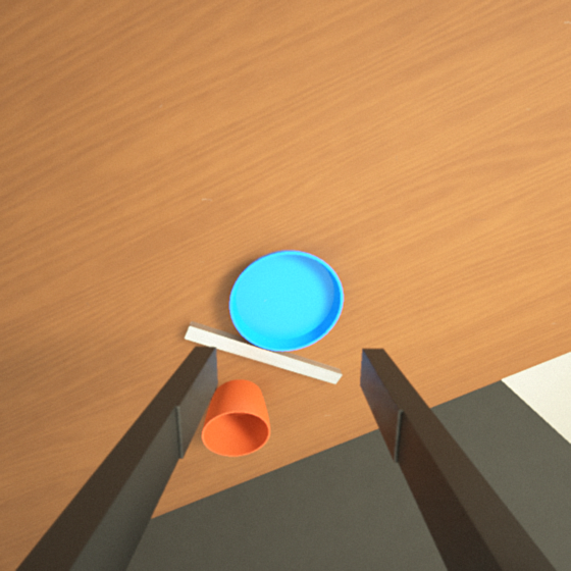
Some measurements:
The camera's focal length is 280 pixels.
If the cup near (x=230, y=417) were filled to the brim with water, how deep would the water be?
1.7 inches

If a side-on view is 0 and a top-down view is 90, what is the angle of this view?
63 deg

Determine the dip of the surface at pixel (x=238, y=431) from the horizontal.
81 deg

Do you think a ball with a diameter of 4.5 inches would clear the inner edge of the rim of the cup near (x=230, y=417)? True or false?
False

